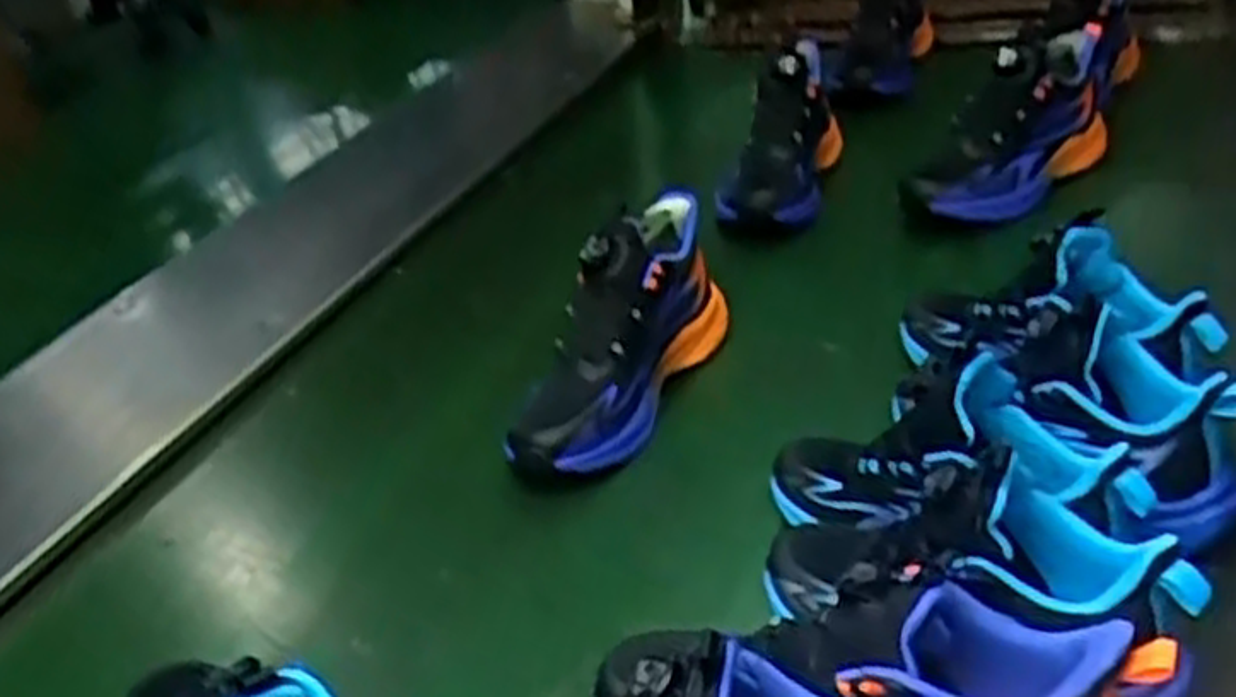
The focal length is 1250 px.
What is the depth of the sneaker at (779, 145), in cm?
129.1
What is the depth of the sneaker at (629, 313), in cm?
96.9
